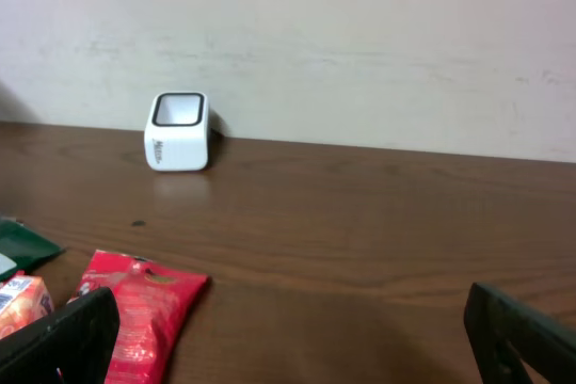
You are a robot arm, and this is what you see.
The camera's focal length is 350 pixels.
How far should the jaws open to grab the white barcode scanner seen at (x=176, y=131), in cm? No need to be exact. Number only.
9
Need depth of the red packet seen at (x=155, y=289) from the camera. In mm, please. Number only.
271
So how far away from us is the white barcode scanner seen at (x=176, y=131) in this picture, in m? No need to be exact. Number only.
0.48
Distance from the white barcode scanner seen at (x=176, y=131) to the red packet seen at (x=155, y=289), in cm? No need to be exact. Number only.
27
